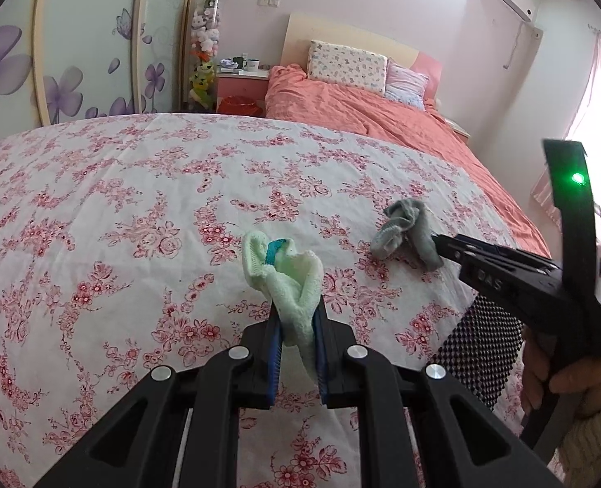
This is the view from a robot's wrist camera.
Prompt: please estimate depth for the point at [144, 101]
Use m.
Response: About 1.28 m.

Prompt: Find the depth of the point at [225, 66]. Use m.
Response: It's about 1.59 m away.

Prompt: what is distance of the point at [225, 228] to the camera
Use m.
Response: 0.19 m from the camera.

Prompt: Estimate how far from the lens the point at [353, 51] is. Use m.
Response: It's about 1.60 m away.

